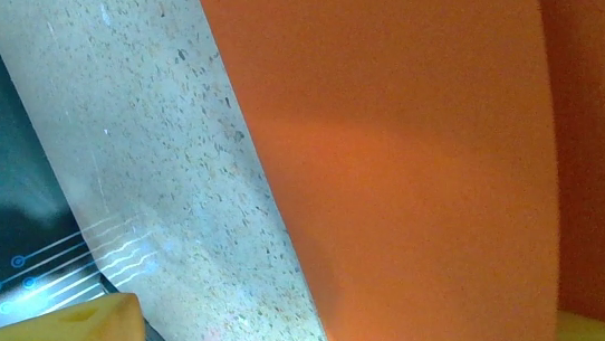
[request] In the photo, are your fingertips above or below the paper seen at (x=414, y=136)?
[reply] below
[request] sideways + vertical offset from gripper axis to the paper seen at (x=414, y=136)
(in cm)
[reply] 2.4 centimetres right, 3.4 centimetres up
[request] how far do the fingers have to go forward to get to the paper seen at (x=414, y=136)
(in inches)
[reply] 0.7 inches
